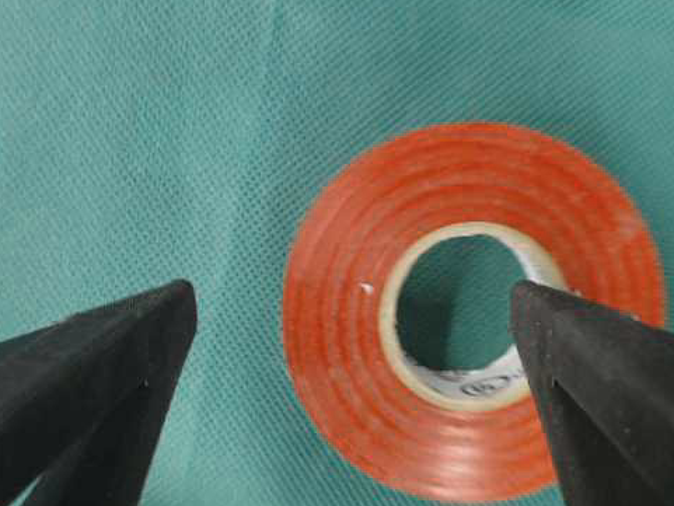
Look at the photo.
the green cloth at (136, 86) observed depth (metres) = 0.182
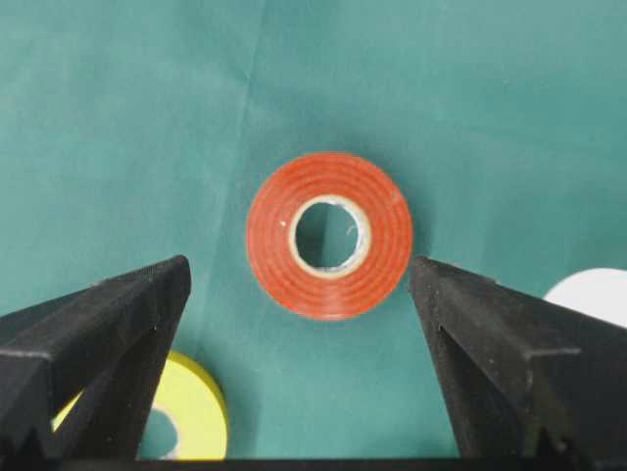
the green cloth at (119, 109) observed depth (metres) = 0.284
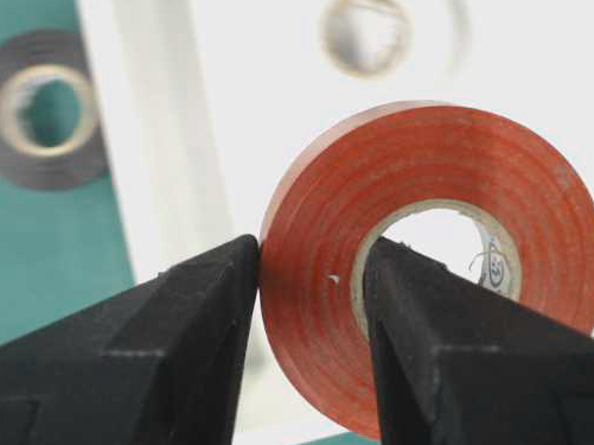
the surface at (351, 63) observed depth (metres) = 0.323
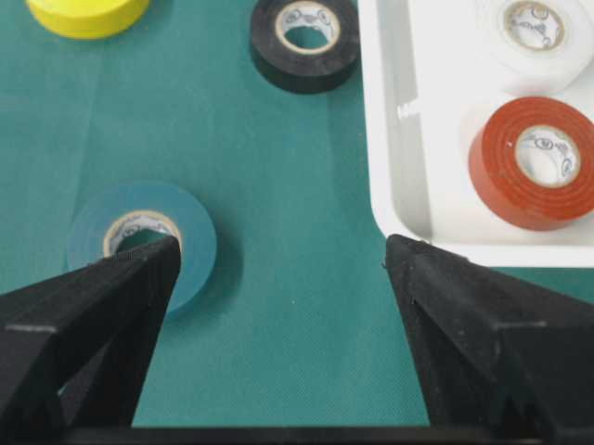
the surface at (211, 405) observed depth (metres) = 0.282
